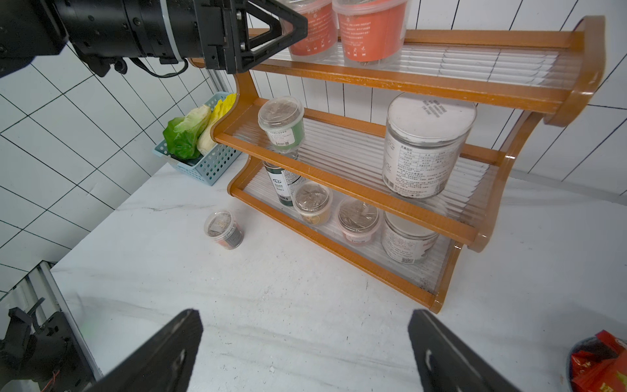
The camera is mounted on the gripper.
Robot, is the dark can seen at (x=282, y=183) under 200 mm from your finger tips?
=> no
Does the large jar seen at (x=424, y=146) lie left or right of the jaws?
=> right
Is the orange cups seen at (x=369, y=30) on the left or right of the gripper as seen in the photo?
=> right
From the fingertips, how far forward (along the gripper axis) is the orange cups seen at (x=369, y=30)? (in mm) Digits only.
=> 188
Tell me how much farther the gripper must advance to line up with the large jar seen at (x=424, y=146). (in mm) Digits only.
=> 161
